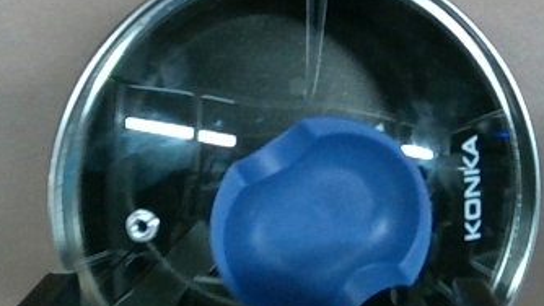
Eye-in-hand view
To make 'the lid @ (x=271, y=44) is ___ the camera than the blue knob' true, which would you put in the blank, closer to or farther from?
farther from
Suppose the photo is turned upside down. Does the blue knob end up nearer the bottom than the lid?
no
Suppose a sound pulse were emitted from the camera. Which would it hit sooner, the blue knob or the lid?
the blue knob
